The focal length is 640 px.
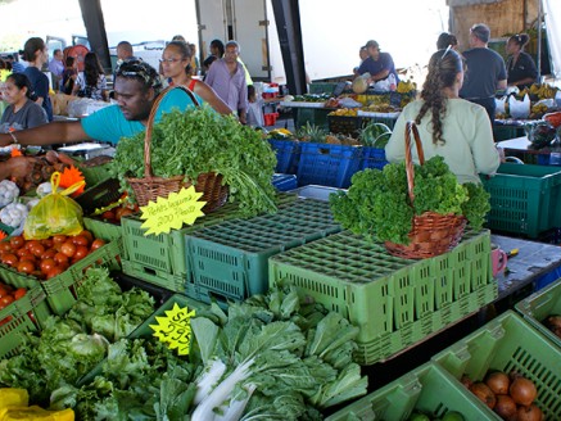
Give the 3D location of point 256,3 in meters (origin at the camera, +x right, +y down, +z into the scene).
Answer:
(-0.54, -4.59, 14.27)

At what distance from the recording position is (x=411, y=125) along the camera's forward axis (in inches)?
85.4

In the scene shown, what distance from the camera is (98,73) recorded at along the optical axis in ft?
32.0

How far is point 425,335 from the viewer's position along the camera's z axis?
2079mm

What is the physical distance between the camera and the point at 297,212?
8.99 feet

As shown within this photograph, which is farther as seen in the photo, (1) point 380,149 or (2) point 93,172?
(1) point 380,149

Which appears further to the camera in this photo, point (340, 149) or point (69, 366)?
point (340, 149)

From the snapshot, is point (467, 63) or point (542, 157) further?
point (467, 63)

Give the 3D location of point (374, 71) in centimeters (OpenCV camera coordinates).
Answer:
(168, -250, 1155)

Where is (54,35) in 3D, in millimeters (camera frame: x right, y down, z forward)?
(-7750, -6011, 22087)

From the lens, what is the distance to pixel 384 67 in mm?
11471

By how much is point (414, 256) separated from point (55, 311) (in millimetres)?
1616

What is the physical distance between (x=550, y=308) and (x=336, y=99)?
796cm

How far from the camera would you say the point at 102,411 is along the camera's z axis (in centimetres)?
193

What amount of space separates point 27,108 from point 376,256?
4.58 m

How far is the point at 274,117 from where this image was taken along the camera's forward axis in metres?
12.0

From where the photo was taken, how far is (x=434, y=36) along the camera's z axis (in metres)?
18.1

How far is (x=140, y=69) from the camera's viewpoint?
3361 mm

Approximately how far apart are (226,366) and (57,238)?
4.92 feet

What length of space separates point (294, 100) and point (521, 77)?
11.9 ft

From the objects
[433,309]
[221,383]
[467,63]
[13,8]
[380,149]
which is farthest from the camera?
[13,8]

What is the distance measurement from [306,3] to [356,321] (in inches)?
576

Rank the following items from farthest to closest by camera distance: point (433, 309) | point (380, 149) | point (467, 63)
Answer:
point (467, 63) → point (380, 149) → point (433, 309)
